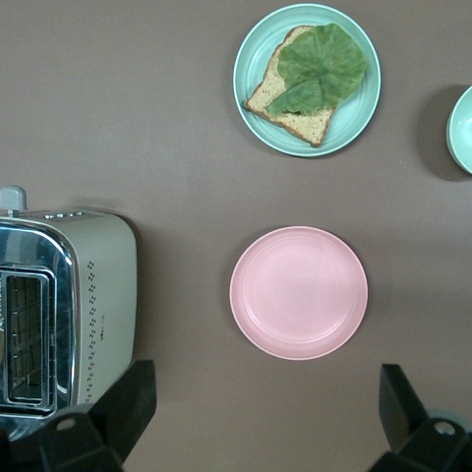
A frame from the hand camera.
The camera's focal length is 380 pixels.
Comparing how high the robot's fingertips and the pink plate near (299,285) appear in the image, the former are lower.
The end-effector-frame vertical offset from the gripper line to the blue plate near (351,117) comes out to 0.201 meters up.
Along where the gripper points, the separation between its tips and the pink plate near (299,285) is 0.404 meters.
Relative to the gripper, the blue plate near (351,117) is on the right.
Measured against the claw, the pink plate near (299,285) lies right.
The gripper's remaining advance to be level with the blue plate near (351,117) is 0.387 meters.
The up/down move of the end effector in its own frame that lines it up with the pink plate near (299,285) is 0.041 meters down.
